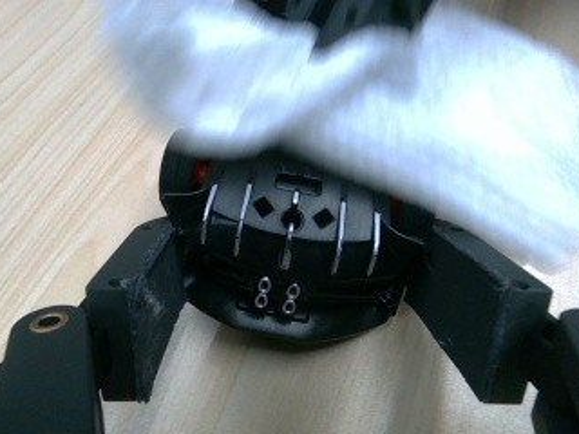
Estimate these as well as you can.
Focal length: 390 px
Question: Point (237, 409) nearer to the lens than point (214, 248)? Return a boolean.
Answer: false

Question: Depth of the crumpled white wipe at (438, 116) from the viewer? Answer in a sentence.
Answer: The crumpled white wipe at (438, 116) sits about 9.3 cm away.

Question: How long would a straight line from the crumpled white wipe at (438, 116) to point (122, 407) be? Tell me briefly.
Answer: ~11.4 cm

